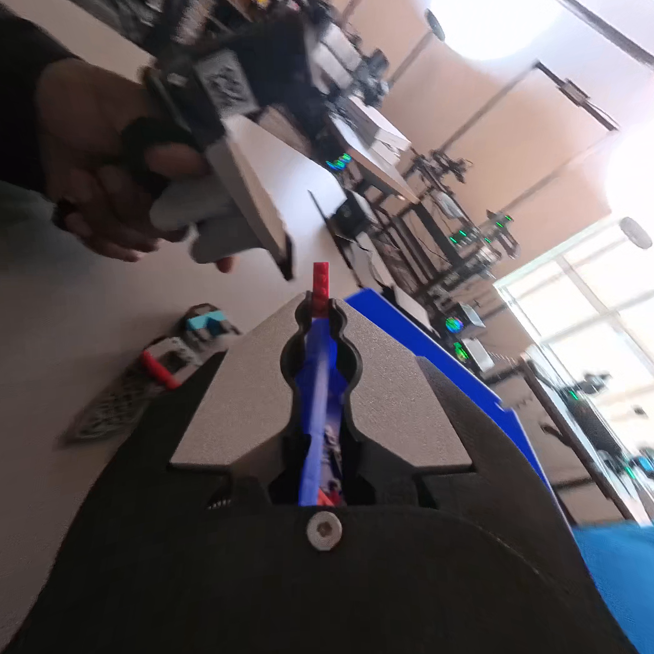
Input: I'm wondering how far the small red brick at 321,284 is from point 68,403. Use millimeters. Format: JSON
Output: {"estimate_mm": 157}
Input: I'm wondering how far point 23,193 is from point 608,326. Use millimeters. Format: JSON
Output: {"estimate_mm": 4089}
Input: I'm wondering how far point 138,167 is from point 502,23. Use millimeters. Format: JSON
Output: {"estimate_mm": 4872}
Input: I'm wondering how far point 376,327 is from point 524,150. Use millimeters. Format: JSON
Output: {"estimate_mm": 4134}
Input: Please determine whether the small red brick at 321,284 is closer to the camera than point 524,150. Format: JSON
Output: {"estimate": true}
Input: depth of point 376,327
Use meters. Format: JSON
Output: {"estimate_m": 0.110}
